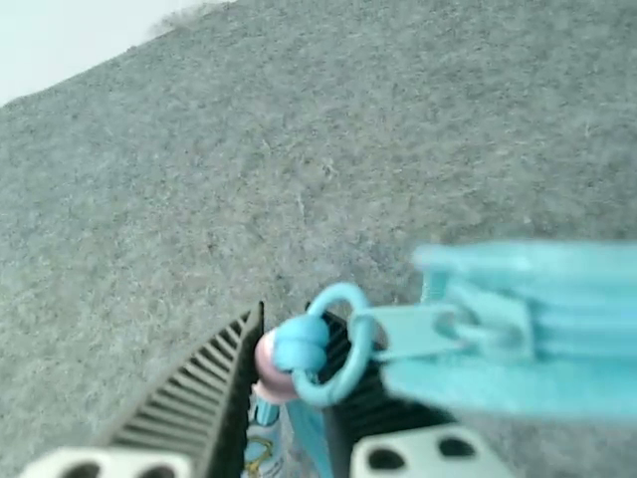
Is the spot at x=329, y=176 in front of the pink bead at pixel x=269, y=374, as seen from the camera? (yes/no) No.
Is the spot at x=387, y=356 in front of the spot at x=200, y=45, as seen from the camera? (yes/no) Yes.
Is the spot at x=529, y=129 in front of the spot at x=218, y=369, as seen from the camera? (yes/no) No.
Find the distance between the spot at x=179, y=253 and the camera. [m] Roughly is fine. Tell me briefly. Depth: 0.25 m.
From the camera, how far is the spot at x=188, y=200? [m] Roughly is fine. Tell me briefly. That's 0.26 m.
